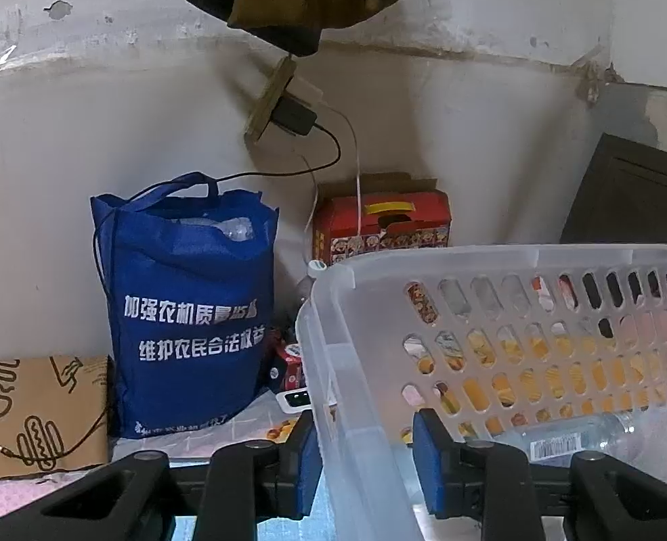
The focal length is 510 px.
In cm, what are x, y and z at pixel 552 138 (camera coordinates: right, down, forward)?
(51.1, -32.0, 108.5)

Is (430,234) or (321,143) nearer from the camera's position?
(321,143)

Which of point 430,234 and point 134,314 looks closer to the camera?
point 134,314

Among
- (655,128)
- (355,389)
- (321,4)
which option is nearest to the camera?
(355,389)

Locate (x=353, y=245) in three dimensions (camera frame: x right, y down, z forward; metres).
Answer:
(0.034, -0.043, 0.889)

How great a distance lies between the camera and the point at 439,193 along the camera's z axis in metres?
0.98

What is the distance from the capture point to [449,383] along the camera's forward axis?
0.784 feet

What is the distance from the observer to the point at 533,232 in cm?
117.8

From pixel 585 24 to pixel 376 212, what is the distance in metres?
0.73

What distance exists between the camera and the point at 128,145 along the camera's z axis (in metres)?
0.70

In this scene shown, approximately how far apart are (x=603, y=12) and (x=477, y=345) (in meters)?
1.19

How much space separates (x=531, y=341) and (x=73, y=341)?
0.75 meters

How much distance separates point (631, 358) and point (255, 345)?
22.76 inches

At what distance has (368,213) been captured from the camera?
894 millimetres

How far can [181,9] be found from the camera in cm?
65.3

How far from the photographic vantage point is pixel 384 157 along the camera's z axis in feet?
3.00

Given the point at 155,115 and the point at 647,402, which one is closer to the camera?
the point at 647,402

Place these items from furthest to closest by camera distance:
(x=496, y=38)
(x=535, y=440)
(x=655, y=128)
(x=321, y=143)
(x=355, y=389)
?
(x=655, y=128) > (x=496, y=38) > (x=321, y=143) > (x=535, y=440) > (x=355, y=389)

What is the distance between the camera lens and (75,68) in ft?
2.02

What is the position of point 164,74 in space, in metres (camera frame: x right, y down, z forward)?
(-0.252, -0.294, 0.683)

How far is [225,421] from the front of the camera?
75.6cm

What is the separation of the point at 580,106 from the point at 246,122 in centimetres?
82.5

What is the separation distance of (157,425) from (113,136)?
43.8cm
